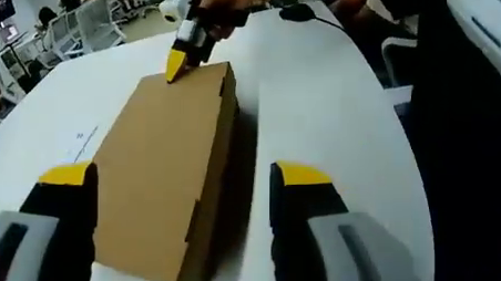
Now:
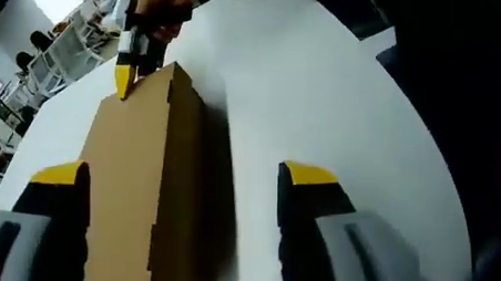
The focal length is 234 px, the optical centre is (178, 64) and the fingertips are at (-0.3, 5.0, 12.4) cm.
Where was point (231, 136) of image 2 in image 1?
[257, 142]
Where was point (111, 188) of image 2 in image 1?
[149, 164]
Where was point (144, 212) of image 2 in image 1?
[187, 189]
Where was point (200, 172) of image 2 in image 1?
[225, 167]
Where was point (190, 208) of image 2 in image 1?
[214, 197]
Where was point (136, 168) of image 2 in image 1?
[181, 150]
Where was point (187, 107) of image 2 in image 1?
[231, 106]
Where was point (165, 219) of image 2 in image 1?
[204, 199]
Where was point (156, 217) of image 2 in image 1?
[201, 193]
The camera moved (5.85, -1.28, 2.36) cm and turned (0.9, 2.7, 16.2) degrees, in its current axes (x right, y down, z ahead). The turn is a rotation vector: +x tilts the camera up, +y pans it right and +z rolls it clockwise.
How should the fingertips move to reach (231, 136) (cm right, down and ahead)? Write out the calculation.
Same point in image 1: (257, 142)
Lens distortion: too large to triangulate
Depth by eye: about 29.4 cm
Right of the camera: about 6.9 cm
Down from the camera: about 9.6 cm
From the fingertips = (right, down, depth) - fingertips = (6.9, 9.6, 29.4) - (-0.3, 5.0, 12.4) = (7.2, 4.6, 17.0) cm
Between the fingers? no
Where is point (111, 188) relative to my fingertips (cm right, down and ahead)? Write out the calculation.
Same point in image 1: (149, 164)
Lens distortion: too large to triangulate
Depth by eye: about 20.6 cm
Right of the camera: about -6.8 cm
Down from the camera: about 12.6 cm
From the fingertips = (right, down, depth) - fingertips = (-6.8, 12.6, 20.6) - (-0.3, 5.0, 12.4) = (-6.5, 7.6, 8.2) cm
Between the fingers? no
